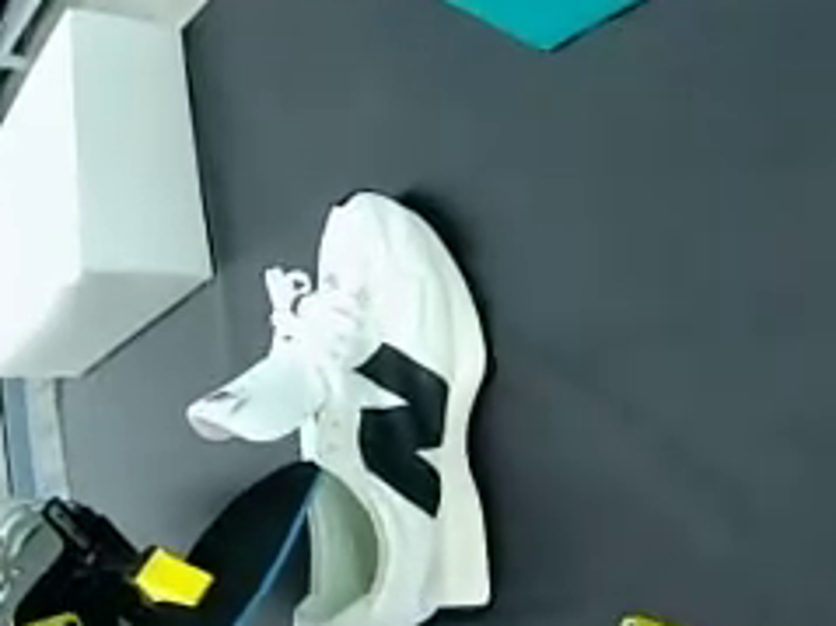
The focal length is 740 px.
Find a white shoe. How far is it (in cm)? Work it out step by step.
Pixel: (376, 361)
Endpoints: (287, 269), (458, 606)
Apparent size = sqrt((458 - 287)**2 + (606 - 269)**2) = 378 px
True size ~ 24.5 cm
Depth = focal length * true size / apparent size = 740 * 24.5 / 378 = 48.0 cm
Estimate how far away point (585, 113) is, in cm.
40.3
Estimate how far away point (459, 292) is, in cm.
46.3
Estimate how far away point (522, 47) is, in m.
0.43
